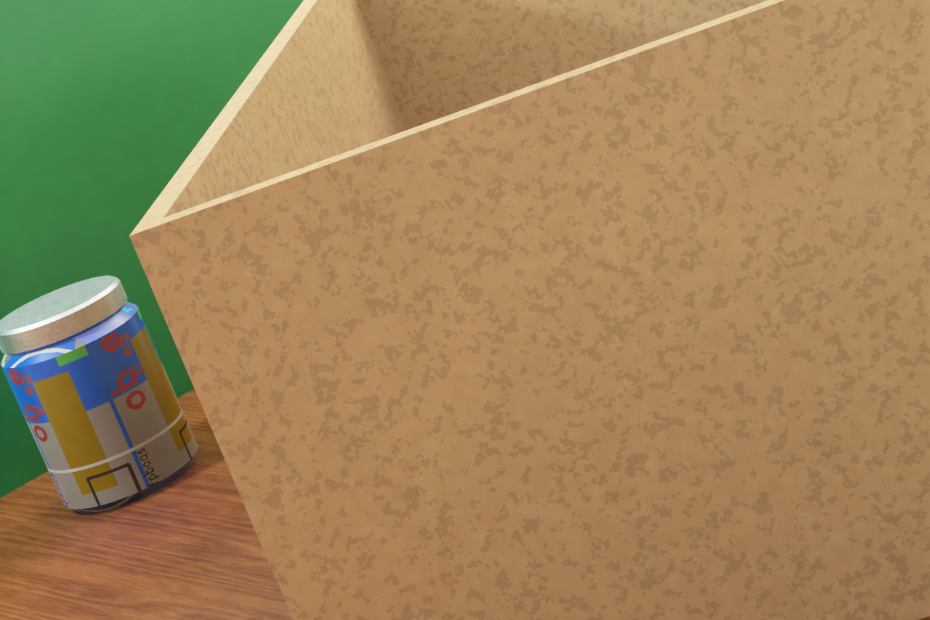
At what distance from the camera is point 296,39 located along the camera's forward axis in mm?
1143

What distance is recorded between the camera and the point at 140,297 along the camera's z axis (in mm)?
1462

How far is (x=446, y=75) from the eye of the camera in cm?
137.1

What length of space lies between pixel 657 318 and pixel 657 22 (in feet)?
1.94

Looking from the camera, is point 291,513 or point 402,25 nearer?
point 291,513

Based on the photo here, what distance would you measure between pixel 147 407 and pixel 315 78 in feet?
0.78

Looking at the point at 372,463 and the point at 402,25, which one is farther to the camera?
the point at 402,25

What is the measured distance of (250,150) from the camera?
3.168 ft

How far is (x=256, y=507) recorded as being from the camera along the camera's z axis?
0.82 m

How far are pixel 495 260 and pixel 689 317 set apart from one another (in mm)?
68

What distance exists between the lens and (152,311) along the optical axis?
4.814 ft

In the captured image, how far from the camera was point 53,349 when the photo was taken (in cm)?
127.3

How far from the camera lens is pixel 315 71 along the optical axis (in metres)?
1.16

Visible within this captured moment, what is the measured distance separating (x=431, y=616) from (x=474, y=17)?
0.60m

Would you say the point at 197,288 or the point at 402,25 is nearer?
the point at 197,288

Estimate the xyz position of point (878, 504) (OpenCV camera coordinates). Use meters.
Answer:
(0.141, 0.066, 0.807)

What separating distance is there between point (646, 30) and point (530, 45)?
0.07 meters

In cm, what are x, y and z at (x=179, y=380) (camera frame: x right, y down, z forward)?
(-17.8, 4.4, 147.8)

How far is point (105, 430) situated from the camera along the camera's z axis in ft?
4.21

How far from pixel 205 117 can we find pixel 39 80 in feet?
0.38

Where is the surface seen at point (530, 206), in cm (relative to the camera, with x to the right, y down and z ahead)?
(2.2, -3.4, 78.4)
